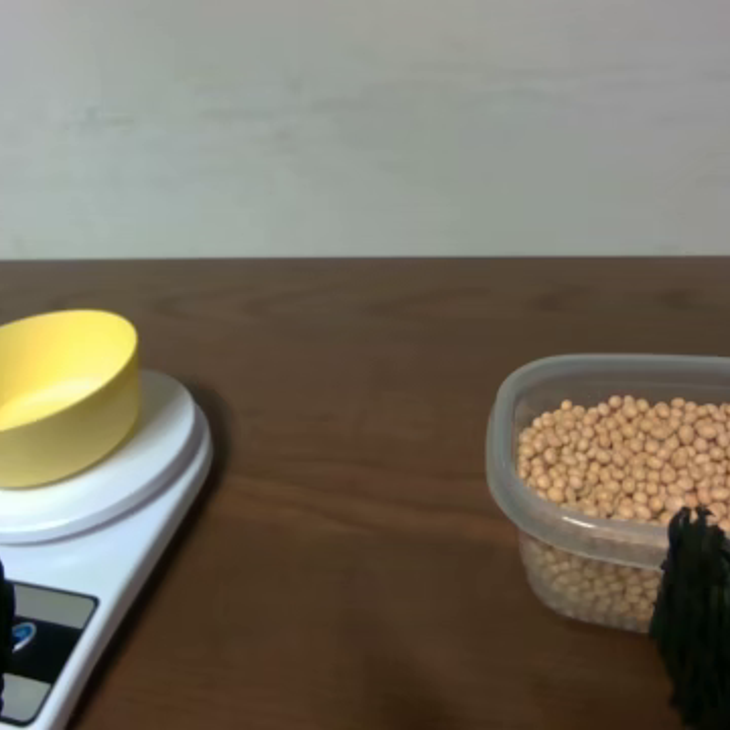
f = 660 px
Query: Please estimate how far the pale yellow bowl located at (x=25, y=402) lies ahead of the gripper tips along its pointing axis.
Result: 264 mm along the approach axis.
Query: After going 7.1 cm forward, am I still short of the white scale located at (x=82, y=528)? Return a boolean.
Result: True
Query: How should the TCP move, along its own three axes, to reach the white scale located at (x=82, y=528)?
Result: In the end effector's own frame, reaching the white scale located at (x=82, y=528) takes a move of 113 mm to the left, 127 mm down and 174 mm forward.
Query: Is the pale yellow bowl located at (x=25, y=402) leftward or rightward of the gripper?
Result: I'm going with left.
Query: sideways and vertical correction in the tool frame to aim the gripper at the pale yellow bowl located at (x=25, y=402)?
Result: It's 174 mm to the left and 109 mm down.
